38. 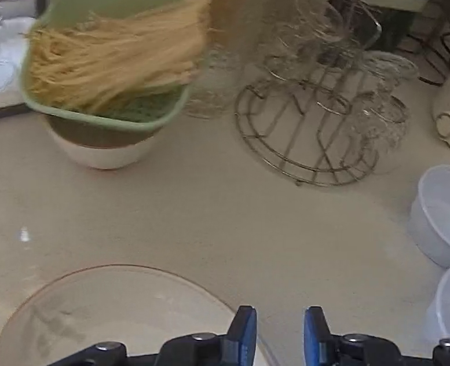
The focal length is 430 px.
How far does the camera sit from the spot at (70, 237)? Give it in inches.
Approximately 13.7 inches
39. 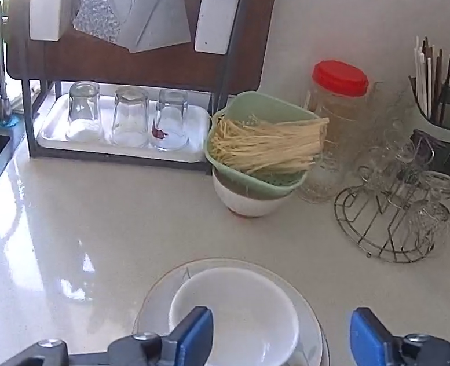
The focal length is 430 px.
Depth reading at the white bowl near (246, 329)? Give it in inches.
Approximately 16.9 inches
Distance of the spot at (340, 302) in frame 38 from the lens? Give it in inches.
Approximately 14.1 inches
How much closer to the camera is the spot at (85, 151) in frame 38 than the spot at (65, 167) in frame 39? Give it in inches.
11.7 inches
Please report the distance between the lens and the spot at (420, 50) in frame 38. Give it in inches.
Approximately 26.7 inches
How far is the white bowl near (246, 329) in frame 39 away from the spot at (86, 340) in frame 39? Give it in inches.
Approximately 6.8 inches
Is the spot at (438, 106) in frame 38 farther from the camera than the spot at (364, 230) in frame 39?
No
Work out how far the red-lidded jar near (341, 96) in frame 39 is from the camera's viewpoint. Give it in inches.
Approximately 25.8 inches
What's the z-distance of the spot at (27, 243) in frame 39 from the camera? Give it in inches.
Approximately 20.1 inches
